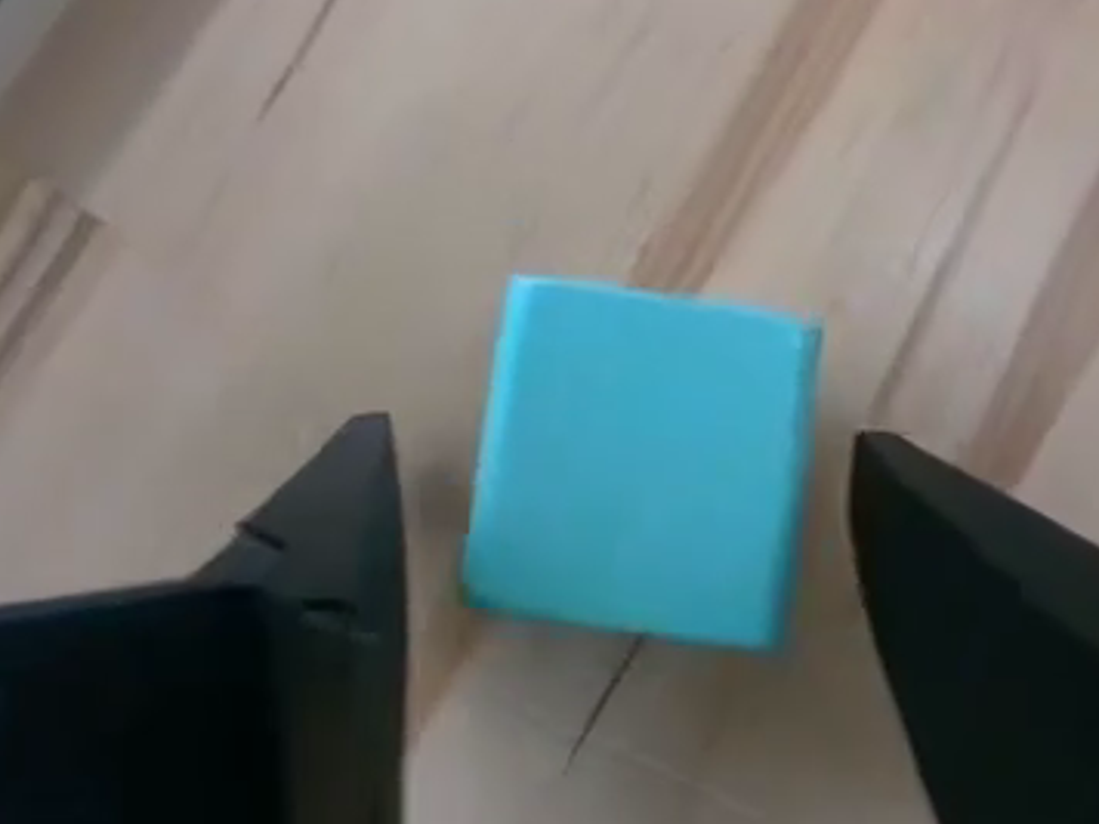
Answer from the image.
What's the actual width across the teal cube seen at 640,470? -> 29 mm
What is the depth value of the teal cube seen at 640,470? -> 88 mm
